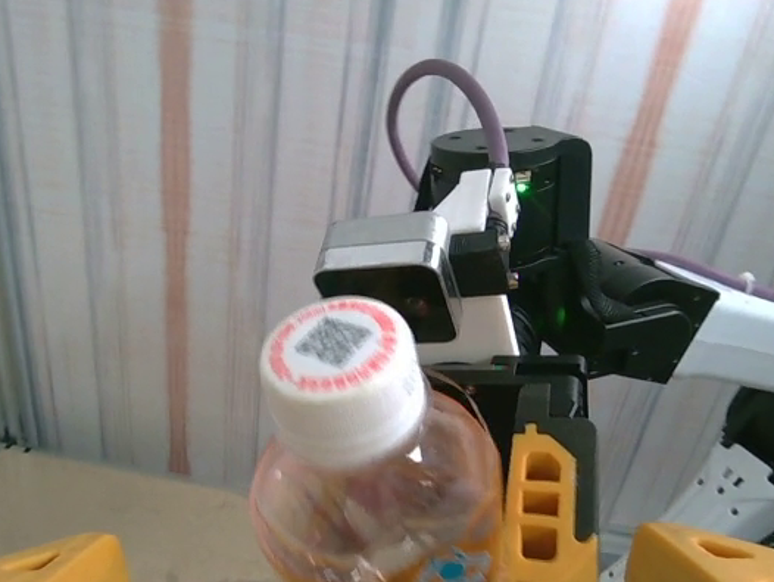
How wide must the gripper open to fit around the ribbed white cap at pixel [340, 372], in centimetres? Write numbers in words.
=> Three centimetres.
